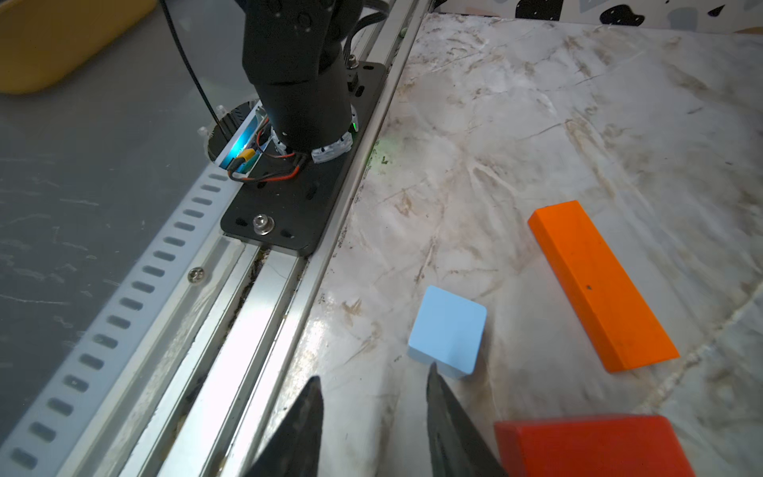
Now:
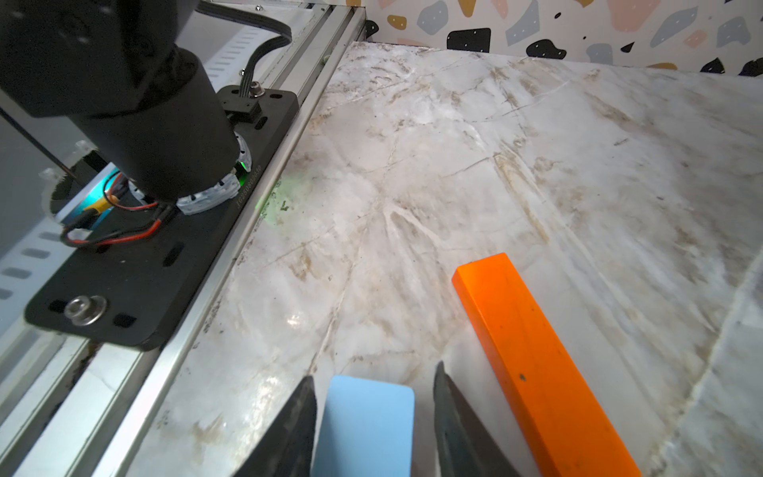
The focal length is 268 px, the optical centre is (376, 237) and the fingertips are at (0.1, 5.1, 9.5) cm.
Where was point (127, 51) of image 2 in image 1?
[326, 36]
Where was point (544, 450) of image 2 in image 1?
[602, 334]
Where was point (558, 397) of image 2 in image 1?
[617, 302]
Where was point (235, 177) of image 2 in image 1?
[350, 135]
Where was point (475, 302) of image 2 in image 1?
[550, 235]
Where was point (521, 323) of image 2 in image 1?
[589, 252]
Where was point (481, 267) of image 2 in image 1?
[555, 210]
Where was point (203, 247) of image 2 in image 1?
[333, 187]
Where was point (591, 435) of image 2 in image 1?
[642, 327]
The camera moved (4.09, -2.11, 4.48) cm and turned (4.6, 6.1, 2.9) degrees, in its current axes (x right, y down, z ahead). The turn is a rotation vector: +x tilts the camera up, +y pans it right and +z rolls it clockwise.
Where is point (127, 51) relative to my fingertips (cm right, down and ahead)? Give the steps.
Match in image 1: (326, 36)
Lens distortion: small
With the camera's turn undone = (326, 36) rotated by (-4.6, -6.1, -2.9) degrees = (290, 66)
Parallax in x = 290 - 127 = 163 px
Pixels from centre = 290 - 376 = -86 px
Depth = (focal length · move right - pixels from centre · move ahead) / parallax = (268 · 4.09 - (-86) · 4.48) / 163 = (1096.12 - (-385.28)) / 163 = 1481.4 / 163 = 9.1 cm
Right of the camera ≈ -8.5 cm
Down from the camera ≈ -5.9 cm
From the fingertips = (right, down, depth) - fingertips = (-8.5, -5.9, 9.1) - (0.1, 5.1, 9.5) = (-8.6, -11.0, -0.4) cm
Would closing now pinch that exact spot? no
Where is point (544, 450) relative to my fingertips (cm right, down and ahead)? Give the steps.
Match in image 1: (602, 334)
Lens distortion: small
With the camera's turn undone = (602, 334) rotated by (-4.6, -6.1, -2.9) degrees = (567, 340)
Parallax in y = 340 - 450 = -110 px
Pixels from centre = 340 - 237 = 103 px
Depth = (focal length · move down - pixels from centre · move ahead) / parallax = (268 · (-2.11) - 103 · 4.48) / (-110) = (-565.48 - 461.44) / (-110) = -1026.92 / (-110) = 9.3 cm
Right of the camera ≈ 5.9 cm
Down from the camera ≈ 7.0 cm
From the fingertips = (right, down, depth) - fingertips = (5.9, 7.0, 9.3) - (0.1, 5.1, 9.5) = (5.8, 1.9, -0.2) cm
Would closing now pinch that exact spot? no
